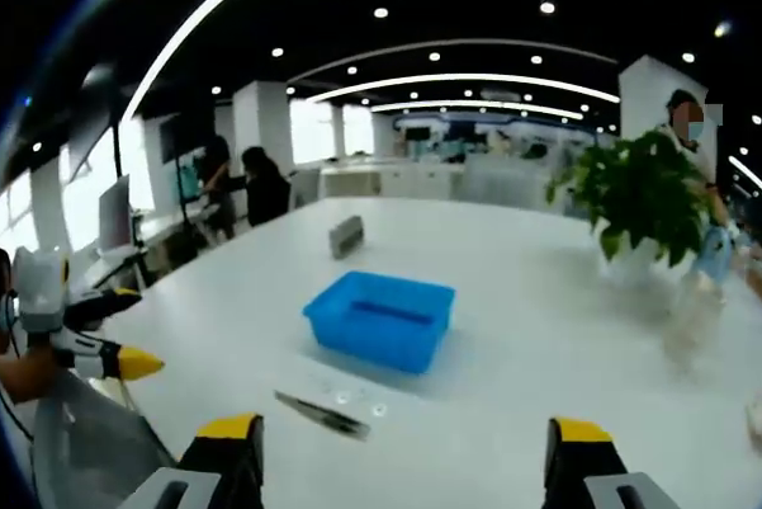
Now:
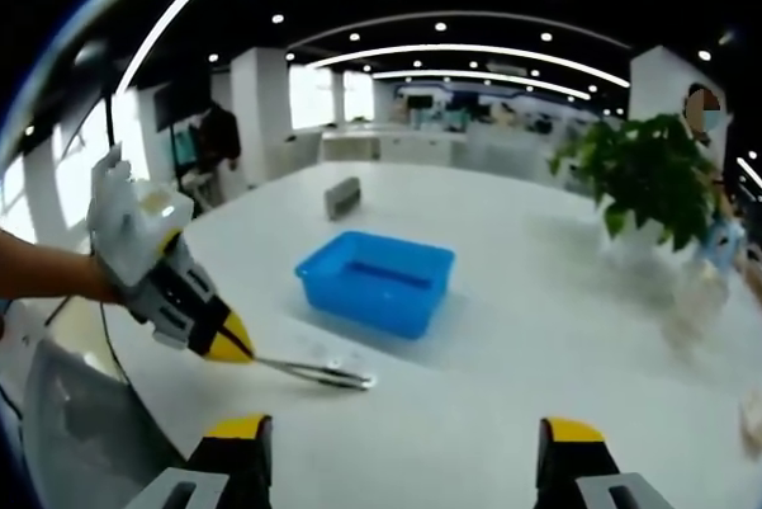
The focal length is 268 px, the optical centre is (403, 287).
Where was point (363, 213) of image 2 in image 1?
[366, 251]
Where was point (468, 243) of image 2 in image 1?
[469, 275]
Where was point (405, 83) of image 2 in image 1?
[402, 115]
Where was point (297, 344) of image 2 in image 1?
[306, 381]
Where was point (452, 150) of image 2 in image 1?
[451, 181]
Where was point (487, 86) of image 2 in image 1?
[483, 114]
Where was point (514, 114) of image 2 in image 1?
[510, 141]
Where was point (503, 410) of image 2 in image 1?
[506, 437]
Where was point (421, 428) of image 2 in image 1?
[427, 457]
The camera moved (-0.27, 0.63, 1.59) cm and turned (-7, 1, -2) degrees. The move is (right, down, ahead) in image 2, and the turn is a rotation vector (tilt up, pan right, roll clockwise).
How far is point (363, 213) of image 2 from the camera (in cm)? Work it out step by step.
Match in image 1: (366, 251)
Lens distortion: small
Corrected for the turn = (366, 251) rotated by (7, -1, 2) degrees = (362, 215)
Shift in y = 215 - 213 = 2 px, too small to triangulate
Estimated depth ≈ 58.8 cm
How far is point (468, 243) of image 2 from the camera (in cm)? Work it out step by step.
Match in image 1: (469, 275)
Lens distortion: small
Corrected for the turn = (469, 275) rotated by (7, -1, 2) degrees = (466, 244)
Shift in x = 466 - 468 = -2 px, too small to triangulate
Estimated depth ≈ 47.4 cm
